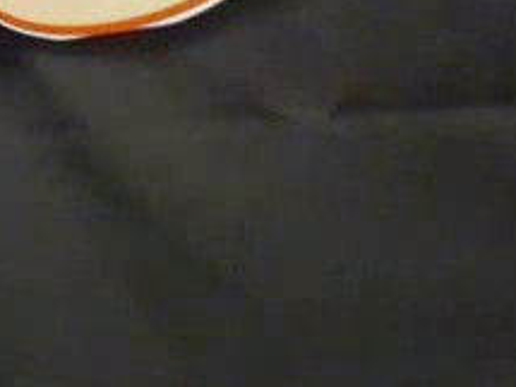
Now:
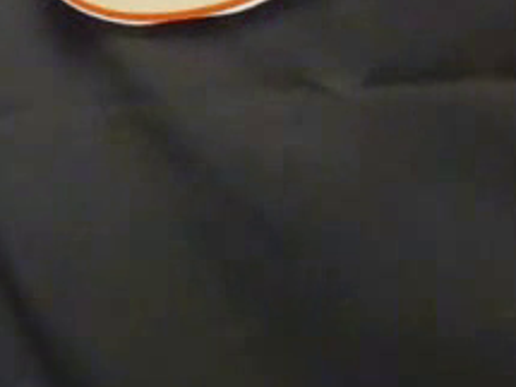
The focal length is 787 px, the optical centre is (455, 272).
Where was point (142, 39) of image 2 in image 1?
[70, 57]
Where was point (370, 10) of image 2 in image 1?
[341, 19]
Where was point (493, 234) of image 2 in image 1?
[495, 294]
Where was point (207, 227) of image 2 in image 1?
[155, 279]
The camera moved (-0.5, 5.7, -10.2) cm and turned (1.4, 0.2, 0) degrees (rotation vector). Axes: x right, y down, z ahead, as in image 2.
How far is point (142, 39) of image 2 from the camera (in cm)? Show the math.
Same point in image 1: (70, 57)
Lens distortion: too large to triangulate
Depth by eye ≈ 54.1 cm
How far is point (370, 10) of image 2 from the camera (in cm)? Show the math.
Same point in image 1: (341, 19)
Lens distortion: too large to triangulate
Depth by eye ≈ 51.2 cm
